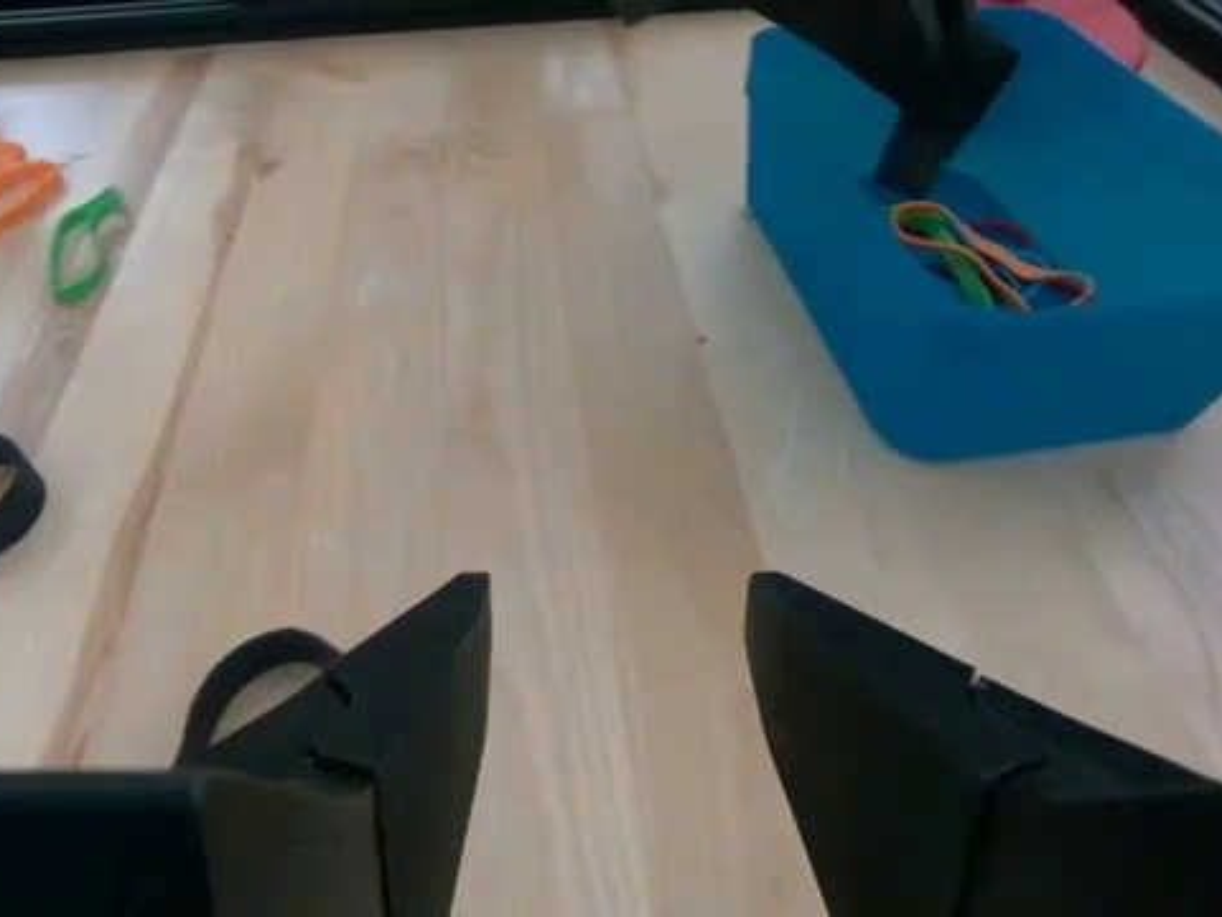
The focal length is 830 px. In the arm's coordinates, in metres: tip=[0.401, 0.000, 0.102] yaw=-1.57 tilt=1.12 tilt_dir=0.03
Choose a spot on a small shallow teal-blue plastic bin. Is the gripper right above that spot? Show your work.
Small shallow teal-blue plastic bin: pixel (1157, 212)
Where the gripper would land: (609, 871)
Gap right in the picture ≈ 0.200 m
Gap up in the picture ≈ 0.196 m
Picture right, in the arm's axes = (cos(yaw), sin(yaw)) = (cos(-1.57), sin(-1.57)) = (0.001, -1.000)
Picture up, in the arm's axes = (-sin(yaw), cos(yaw)) = (1.000, 0.001)
Move = gap right * picture right + gap up * picture up = 0.200 * (0.001, -1.000) + 0.196 * (1.000, 0.001) = (0.196, -0.200) m
Target = tip + move = (0.401, 0.000) + (0.196, -0.200) = (0.597, -0.200) m
Length of the move = sqrt(0.196^2 + (-0.200)^2) = 0.280 m
Lined up (within 0.02 m)? 0.280 >= 0.02, so no
